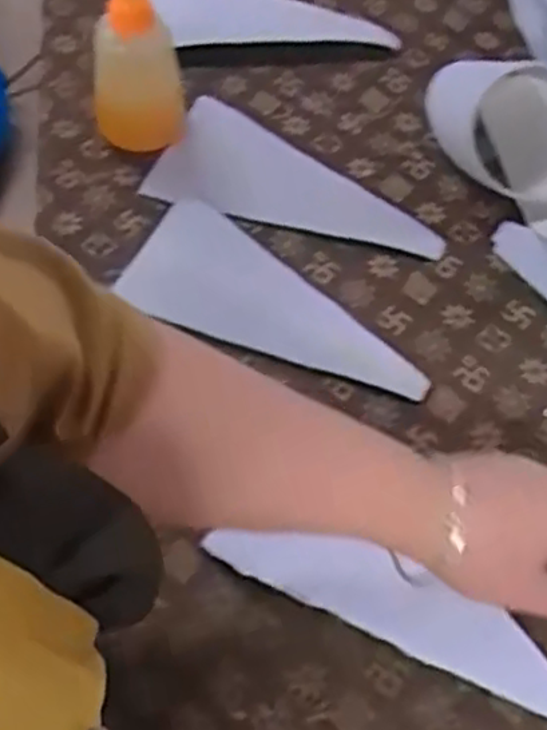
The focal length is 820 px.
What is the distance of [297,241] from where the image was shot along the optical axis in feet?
2.03

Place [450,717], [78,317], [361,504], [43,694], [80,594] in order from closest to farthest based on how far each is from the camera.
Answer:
[43,694] < [80,594] < [78,317] < [361,504] < [450,717]

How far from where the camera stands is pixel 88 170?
631mm

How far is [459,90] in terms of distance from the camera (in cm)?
62.3

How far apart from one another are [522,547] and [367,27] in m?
0.48

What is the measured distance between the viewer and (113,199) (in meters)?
0.62

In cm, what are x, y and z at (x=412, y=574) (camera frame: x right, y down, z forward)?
(7.1, 10.6, 42.6)

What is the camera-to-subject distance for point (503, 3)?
0.74 m

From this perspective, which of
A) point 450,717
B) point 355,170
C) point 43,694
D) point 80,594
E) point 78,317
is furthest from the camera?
point 355,170

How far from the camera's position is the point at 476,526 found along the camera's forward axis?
42.1 centimetres

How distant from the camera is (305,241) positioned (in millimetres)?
619

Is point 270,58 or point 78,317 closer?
point 78,317

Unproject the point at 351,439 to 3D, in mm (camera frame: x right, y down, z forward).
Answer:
(38, 36, 406)

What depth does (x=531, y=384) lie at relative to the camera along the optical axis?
0.59 meters

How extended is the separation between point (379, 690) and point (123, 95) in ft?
1.48

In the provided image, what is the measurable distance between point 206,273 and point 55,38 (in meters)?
0.27

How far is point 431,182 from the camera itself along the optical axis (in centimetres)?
65.2

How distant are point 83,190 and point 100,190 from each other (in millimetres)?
13

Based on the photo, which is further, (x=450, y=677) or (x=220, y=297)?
(x=220, y=297)

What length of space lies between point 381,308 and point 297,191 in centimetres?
10.8

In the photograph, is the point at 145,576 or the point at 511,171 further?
the point at 511,171

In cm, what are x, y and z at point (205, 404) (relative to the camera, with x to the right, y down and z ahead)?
(-3.1, 1.7, 36.9)

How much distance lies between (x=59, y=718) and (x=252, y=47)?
22.76 inches
